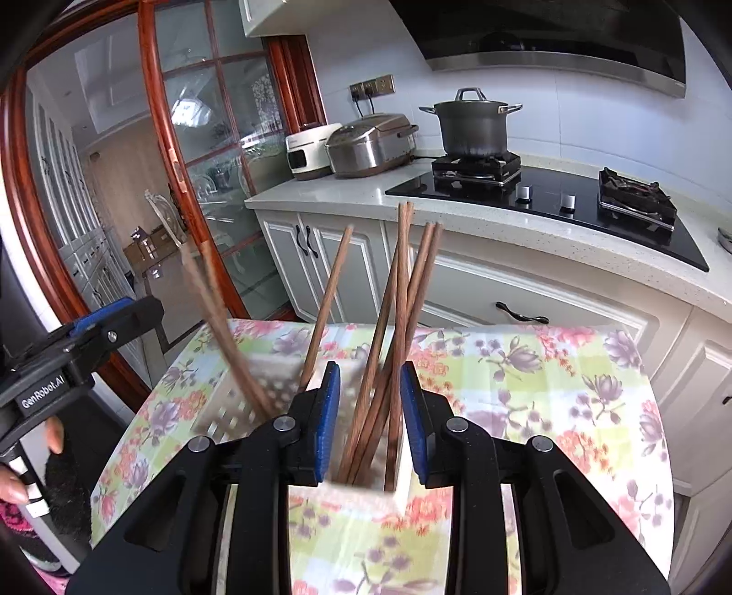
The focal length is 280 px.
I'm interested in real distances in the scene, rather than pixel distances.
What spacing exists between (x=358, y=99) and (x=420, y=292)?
1349mm

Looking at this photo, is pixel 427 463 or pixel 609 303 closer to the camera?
pixel 427 463

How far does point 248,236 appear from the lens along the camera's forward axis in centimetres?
140.3

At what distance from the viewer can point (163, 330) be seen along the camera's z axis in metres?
1.976

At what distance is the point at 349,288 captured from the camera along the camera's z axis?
3.291ft

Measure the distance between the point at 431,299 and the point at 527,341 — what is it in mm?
399

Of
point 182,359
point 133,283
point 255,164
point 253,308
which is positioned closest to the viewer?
point 182,359

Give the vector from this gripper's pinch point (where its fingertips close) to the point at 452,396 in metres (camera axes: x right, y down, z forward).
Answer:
(0.101, 0.077, 0.188)

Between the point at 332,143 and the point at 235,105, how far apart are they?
0.707m

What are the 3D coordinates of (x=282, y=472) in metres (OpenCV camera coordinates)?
(-0.024, 0.047, 0.065)

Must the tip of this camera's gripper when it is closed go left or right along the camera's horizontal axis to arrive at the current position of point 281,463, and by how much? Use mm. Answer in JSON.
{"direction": "left", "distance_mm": 26}

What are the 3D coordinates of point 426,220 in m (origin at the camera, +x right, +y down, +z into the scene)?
(0.123, -0.174, 0.573)

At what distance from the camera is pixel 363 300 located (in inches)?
38.92

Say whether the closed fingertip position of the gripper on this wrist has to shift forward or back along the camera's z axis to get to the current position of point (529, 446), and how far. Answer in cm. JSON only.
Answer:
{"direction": "back", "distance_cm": 6.3}

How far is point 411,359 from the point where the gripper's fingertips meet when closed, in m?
0.259

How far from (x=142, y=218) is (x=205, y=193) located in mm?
4684

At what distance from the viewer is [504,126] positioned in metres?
0.578

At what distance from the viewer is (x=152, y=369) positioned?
158.7 centimetres

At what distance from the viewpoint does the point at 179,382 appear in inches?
16.42

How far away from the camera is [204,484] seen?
54 mm

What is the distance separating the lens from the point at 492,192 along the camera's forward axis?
58.4cm

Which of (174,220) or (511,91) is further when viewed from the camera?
(174,220)

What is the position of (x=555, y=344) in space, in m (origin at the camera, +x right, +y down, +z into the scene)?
(0.268, 0.060, 0.338)

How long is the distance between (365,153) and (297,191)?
1.001 feet

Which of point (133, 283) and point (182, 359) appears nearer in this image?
point (182, 359)

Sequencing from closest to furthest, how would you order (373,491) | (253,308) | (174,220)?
(373,491) < (253,308) < (174,220)

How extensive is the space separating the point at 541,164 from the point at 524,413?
87.8cm
